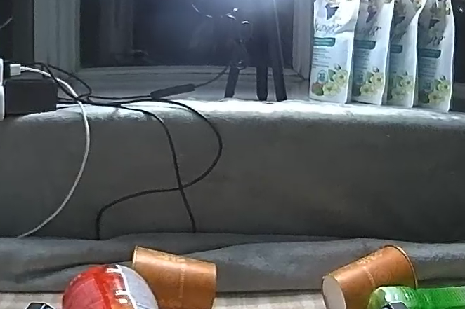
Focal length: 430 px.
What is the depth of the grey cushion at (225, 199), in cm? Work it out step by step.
Real span ~ 22.1 cm
Endpoints: (225, 99), (225, 291)
Apparent span = 291 - 99 = 192 px
Distance = focal length * real span / apparent span = 430 * 22.1 / 192 = 49.5 cm
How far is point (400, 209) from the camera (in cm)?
52.4
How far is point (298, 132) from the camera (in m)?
0.489
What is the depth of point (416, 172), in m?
0.509
